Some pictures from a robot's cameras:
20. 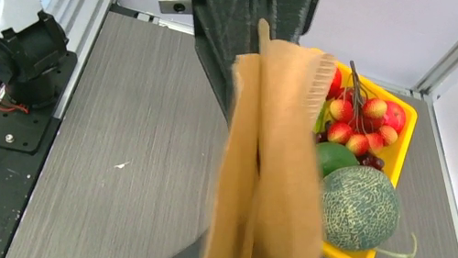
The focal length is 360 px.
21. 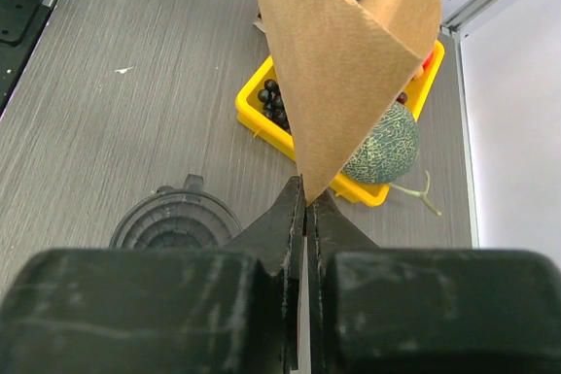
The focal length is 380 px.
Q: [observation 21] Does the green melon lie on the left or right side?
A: right
